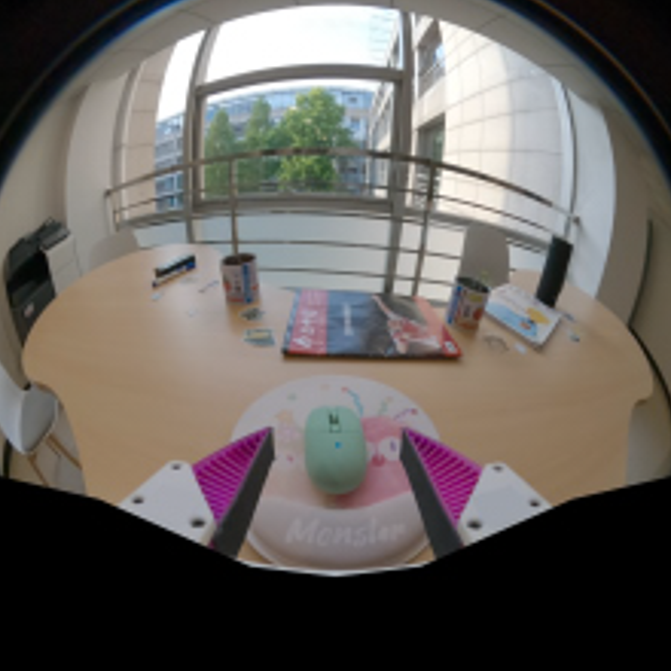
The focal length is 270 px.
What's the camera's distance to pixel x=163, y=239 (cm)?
177.7 cm
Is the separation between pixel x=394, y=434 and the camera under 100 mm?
No
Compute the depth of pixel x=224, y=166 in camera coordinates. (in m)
1.470 m
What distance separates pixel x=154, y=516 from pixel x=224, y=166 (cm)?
201.9 cm
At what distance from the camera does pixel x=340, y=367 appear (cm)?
36.8 cm
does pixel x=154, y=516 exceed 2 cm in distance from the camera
Yes
